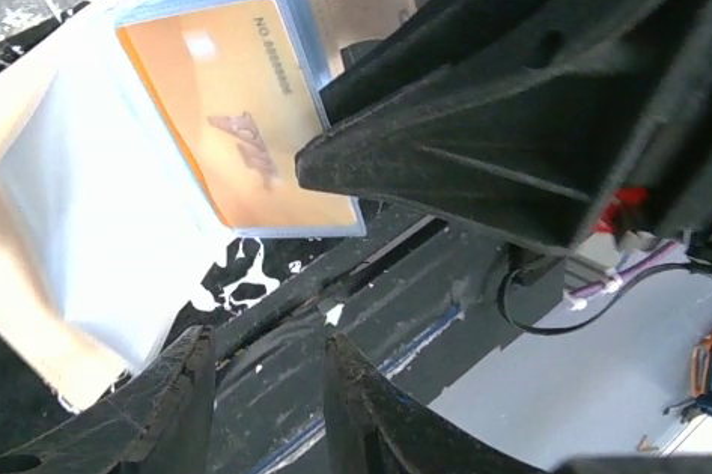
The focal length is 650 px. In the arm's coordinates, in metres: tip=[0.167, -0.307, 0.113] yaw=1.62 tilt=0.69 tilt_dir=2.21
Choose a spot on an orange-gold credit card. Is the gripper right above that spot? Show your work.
Orange-gold credit card: at (214, 57)
Going straight down, the gripper lands at: (120, 216)
Offset right in the image ≈ 0.028 m
Offset up in the image ≈ 0.050 m
Image right, in the arm's axes = (cos(yaw), sin(yaw)) = (cos(1.62), sin(1.62)) = (-0.049, 0.999)
Image up, in the arm's axes = (-sin(yaw), cos(yaw)) = (-0.999, -0.049)
Move = offset right × image right + offset up × image up = 0.028 × (-0.049, 0.999) + 0.050 × (-0.999, -0.049) = (-0.051, 0.026) m
New position = tip + move = (0.167, -0.307) + (-0.051, 0.026) = (0.116, -0.281) m
Length of the move = √((-0.051)² + 0.026²) = 0.057 m
Lined up (within 0.02 m)? 0.057 ≥ 0.02, so no
